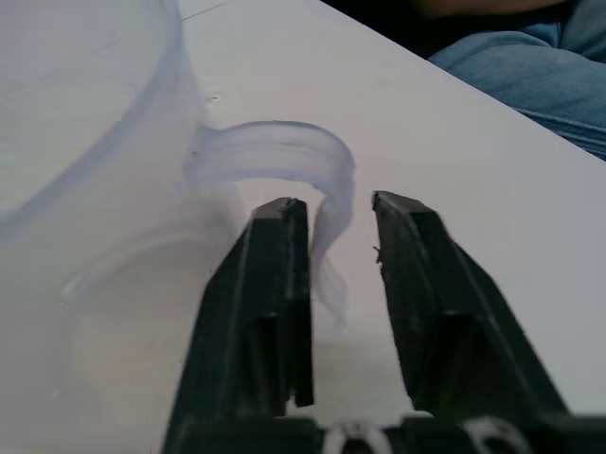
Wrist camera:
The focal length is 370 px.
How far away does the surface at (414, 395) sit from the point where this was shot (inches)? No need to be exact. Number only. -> 3
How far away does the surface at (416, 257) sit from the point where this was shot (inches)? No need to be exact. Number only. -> 3
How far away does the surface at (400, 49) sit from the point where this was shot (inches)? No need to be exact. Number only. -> 11
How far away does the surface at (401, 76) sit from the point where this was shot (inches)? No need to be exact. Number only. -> 10
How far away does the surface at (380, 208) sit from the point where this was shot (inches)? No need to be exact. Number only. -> 3
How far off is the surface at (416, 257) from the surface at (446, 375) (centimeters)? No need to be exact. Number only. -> 2
